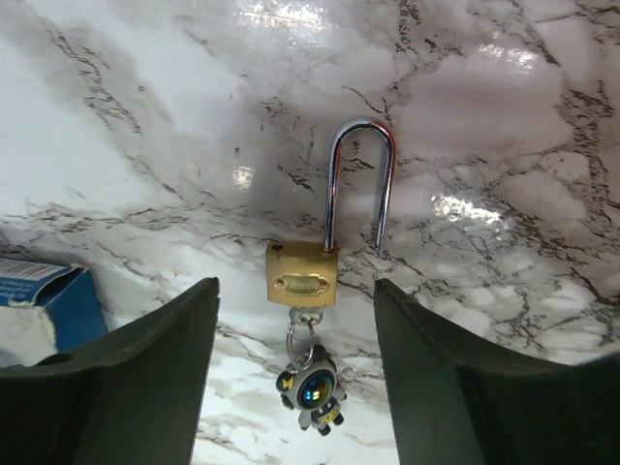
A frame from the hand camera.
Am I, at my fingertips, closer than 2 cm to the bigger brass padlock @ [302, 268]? Yep
